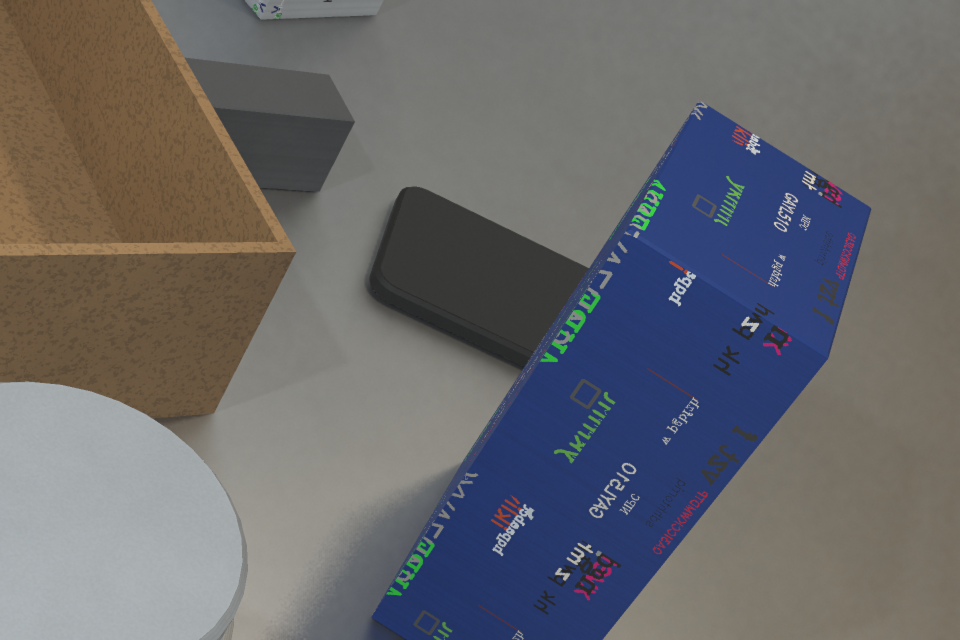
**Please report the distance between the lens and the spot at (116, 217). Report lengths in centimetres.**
About 60.2cm.

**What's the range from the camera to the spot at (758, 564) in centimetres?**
63.4cm.

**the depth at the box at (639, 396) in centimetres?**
I'd estimate 45.4cm.

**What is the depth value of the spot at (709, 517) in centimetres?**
Estimated at 64.1cm.

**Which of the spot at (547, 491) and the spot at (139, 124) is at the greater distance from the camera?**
Probably the spot at (139, 124).

